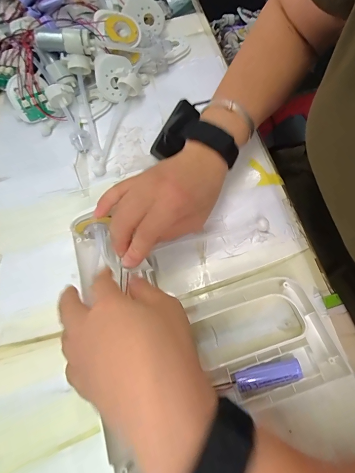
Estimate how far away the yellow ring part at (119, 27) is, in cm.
36.8
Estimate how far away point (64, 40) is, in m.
0.33
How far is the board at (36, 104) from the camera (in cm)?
36.0
